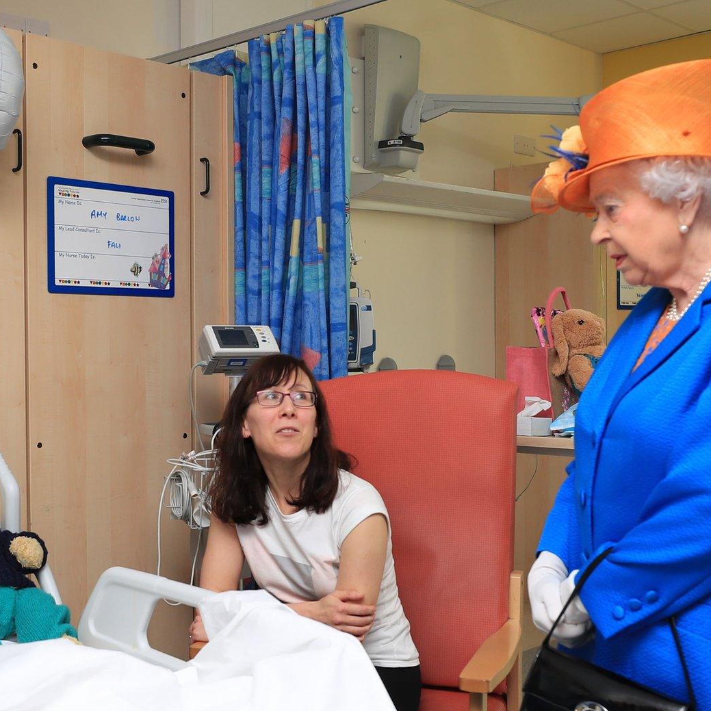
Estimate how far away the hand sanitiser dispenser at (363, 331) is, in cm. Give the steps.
Endpoints: (356, 281), (355, 372)
Actual size: about 30.5 cm
Size in the image = sqrt((356 - 355)^2 + (372 - 281)^2) = 91 px
Focal length: about 980 px
Depth = focal length * actual size / size in the image = 980 * 30.5 / 91 = 328.5 cm
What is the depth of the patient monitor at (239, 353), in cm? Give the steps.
Endpoints: (199, 350), (280, 352)
Actual size: about 22.7 cm
Size in the image = sqrt((280 - 199)^2 + (352 - 350)^2) = 81 px
Depth = focal length * actual size / size in the image = 980 * 22.7 / 81 = 274.6 cm
